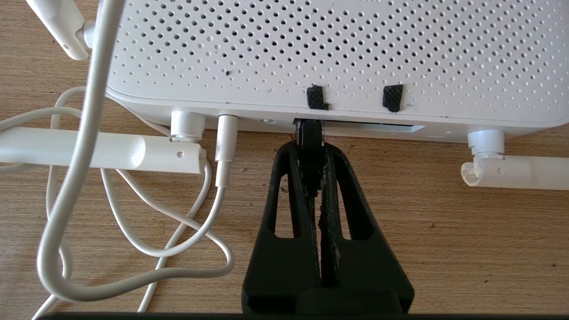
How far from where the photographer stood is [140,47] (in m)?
0.106

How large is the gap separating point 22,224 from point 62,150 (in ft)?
0.195

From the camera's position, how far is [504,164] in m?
0.118

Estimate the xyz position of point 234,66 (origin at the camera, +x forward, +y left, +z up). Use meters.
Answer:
(0.107, 0.018, 0.036)

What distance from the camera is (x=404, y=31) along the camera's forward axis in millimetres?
113

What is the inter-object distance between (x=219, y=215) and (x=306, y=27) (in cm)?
9.6

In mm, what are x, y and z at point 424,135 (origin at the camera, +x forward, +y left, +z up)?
(139, -68, 14)

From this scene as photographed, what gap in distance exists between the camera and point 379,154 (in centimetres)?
15.7

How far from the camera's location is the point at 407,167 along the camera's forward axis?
0.512ft

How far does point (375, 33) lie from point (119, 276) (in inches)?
6.25

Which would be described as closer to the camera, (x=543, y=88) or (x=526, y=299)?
(x=543, y=88)

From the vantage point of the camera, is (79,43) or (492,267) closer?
(79,43)

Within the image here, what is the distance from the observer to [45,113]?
0.443ft

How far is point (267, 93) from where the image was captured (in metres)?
0.107

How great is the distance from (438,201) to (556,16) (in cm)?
9.1

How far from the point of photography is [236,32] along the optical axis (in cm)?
10.9

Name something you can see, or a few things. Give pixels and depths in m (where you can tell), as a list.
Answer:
- router [328, 57]: 0.108 m
- bench [444, 230]: 0.152 m
- ethernet cable [310, 136]
